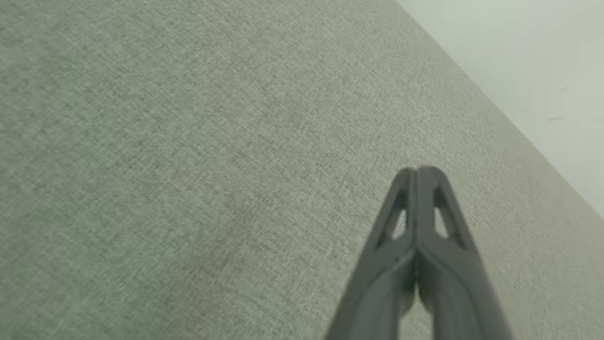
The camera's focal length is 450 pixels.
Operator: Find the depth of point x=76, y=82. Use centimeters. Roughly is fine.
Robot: 17
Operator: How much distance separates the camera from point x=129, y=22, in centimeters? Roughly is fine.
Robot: 20
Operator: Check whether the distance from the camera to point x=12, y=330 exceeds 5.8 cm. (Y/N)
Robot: Y
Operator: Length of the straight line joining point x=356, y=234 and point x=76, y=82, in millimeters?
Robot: 120
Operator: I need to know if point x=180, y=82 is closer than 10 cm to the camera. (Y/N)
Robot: N
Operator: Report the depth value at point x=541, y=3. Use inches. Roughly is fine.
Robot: 19
